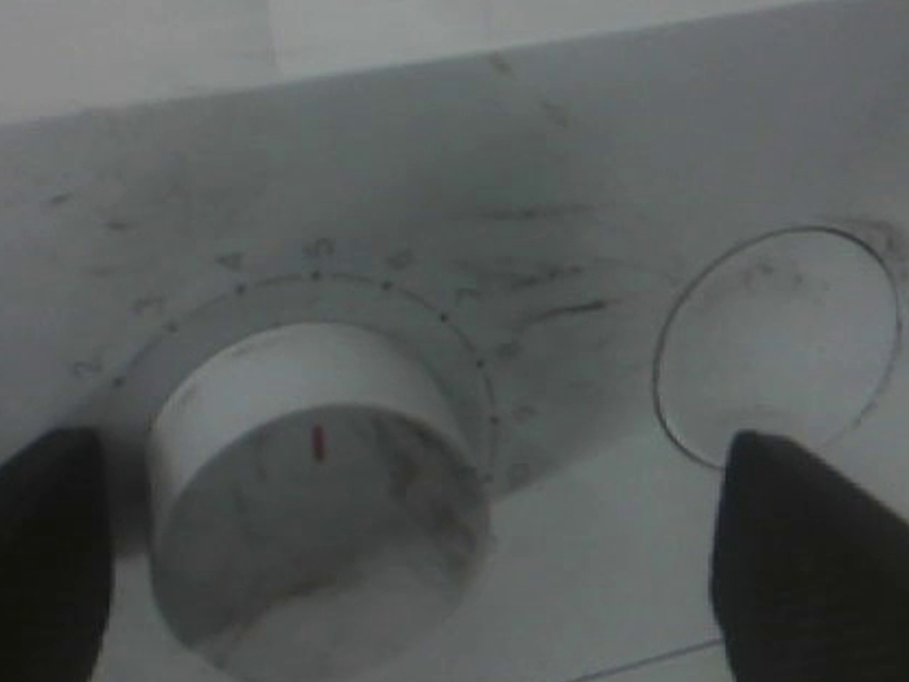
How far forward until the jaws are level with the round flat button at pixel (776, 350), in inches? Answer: Around 1.0 in to go.
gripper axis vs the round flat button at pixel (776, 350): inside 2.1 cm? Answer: no
